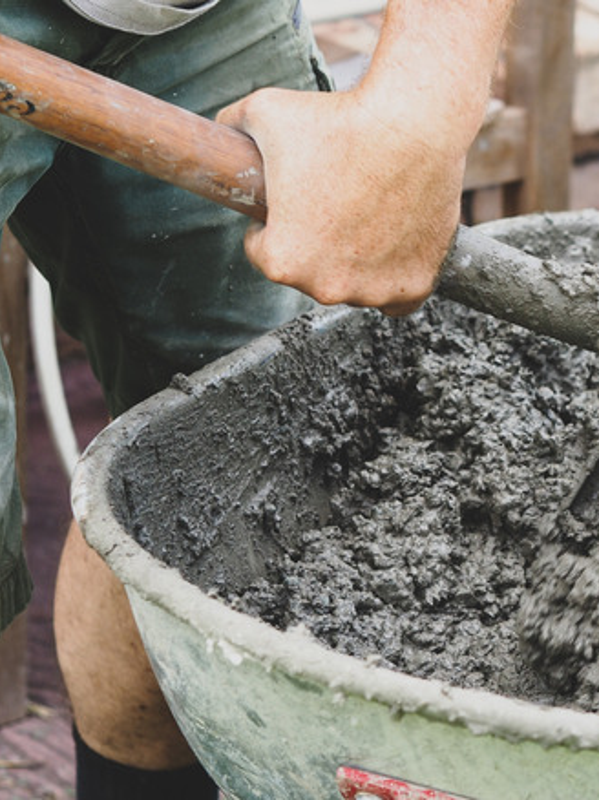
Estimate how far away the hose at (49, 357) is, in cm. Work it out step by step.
Edges: (30, 264), (69, 478)
Actual size: about 16.9 cm
Apparent size = sqrt((69 - 30)^2 + (478 - 264)^2) = 218 px
Focal length: about 3200 px
Depth = focal length * actual size / apparent size = 3200 * 16.9 / 218 = 248.1 cm
